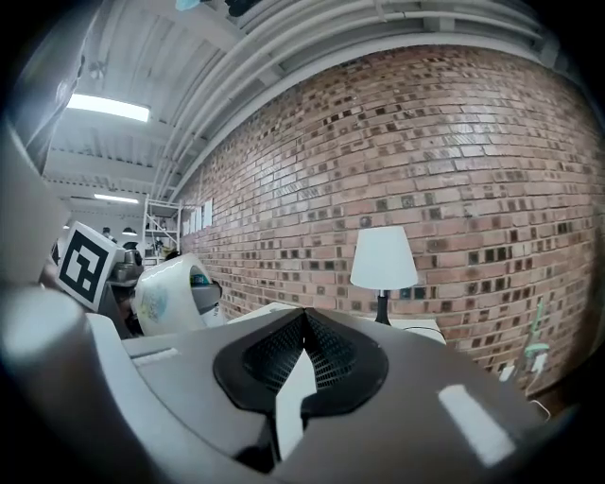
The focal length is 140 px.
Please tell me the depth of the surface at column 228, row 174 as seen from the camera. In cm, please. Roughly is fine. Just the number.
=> 116
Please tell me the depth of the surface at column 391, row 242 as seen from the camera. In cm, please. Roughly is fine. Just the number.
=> 35
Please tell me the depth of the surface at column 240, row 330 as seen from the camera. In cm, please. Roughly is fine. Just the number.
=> 7
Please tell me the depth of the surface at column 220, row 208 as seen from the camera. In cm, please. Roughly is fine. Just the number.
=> 119
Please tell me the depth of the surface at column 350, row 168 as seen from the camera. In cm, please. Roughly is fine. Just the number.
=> 59
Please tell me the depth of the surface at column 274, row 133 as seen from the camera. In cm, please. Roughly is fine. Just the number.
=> 87
